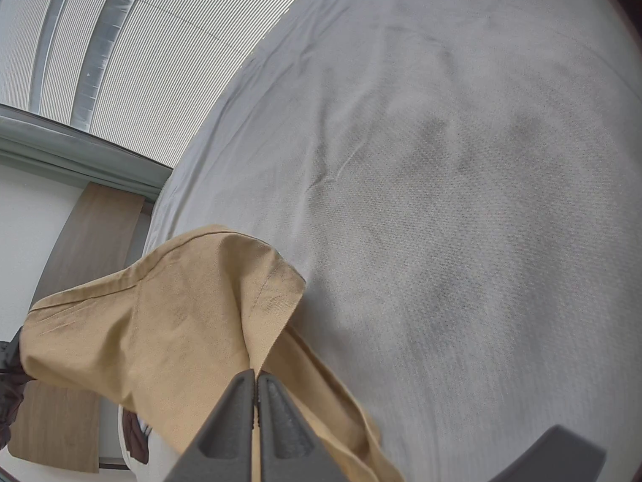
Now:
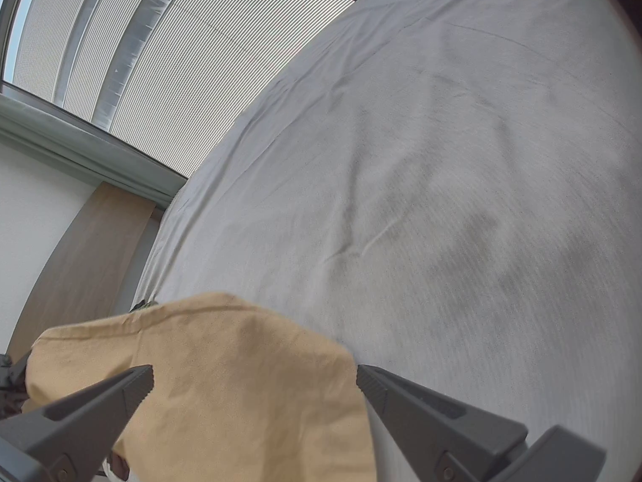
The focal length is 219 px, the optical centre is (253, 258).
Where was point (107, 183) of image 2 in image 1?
[94, 183]
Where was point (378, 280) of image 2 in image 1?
[352, 195]
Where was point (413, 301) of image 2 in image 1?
[384, 203]
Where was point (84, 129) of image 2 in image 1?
[64, 132]
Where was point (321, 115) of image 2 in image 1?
[292, 80]
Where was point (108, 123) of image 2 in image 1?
[87, 125]
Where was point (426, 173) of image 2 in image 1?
[383, 103]
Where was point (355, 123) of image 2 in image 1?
[321, 80]
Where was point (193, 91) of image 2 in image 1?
[169, 81]
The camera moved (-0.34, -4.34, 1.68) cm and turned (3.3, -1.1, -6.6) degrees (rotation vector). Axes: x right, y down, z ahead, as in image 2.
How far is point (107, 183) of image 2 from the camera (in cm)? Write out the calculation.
Match in image 1: (94, 183)
Lens distortion: too large to triangulate
Depth: about 120.3 cm
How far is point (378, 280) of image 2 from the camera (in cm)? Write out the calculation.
Match in image 1: (352, 195)
Lens distortion: too large to triangulate
Depth: about 13.4 cm
